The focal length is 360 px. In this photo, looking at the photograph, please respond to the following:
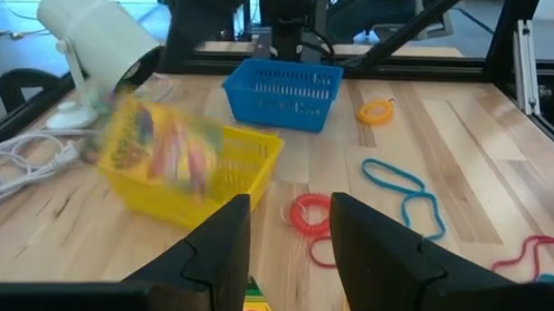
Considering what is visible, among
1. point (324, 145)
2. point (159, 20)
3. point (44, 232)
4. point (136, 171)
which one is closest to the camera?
point (136, 171)

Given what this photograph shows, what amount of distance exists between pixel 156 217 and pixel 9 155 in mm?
220

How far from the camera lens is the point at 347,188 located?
401 mm

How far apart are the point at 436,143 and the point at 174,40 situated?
13.86 inches

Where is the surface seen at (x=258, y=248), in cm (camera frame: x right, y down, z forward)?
(-1.7, 8.4, 33.1)

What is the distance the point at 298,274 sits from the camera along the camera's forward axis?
30.8 centimetres

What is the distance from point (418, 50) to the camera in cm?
72.6

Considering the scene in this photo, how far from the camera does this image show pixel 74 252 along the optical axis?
0.320 metres

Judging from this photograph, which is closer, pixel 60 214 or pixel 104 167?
pixel 104 167

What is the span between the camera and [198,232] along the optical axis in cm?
7.7

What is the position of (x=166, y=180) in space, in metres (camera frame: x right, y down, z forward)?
(-0.095, 0.021, 0.308)

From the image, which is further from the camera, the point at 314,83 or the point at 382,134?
the point at 314,83

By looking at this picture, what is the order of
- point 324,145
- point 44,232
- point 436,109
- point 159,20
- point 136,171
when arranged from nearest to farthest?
point 136,171
point 44,232
point 324,145
point 436,109
point 159,20

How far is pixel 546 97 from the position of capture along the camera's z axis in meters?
0.634

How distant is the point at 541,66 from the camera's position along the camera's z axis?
0.640 meters

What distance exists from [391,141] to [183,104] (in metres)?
0.314

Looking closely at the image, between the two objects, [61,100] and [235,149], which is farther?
[61,100]

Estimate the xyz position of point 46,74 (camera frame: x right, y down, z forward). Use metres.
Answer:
(-0.369, -0.130, 0.556)

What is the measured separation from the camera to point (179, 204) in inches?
12.57

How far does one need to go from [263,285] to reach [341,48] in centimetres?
59.7

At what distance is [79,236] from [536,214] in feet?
1.472

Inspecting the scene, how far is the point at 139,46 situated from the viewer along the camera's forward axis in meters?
0.483
